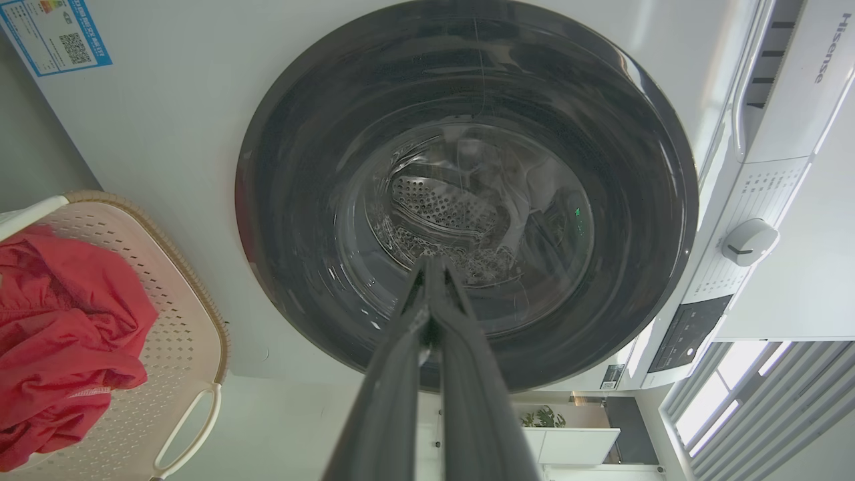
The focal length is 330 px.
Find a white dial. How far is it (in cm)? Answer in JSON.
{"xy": [749, 244], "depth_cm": 33.6}
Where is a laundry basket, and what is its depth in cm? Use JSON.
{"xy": [90, 216], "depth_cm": 31.0}
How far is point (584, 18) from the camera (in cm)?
23.9
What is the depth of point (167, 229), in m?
0.406
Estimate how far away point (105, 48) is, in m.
0.285
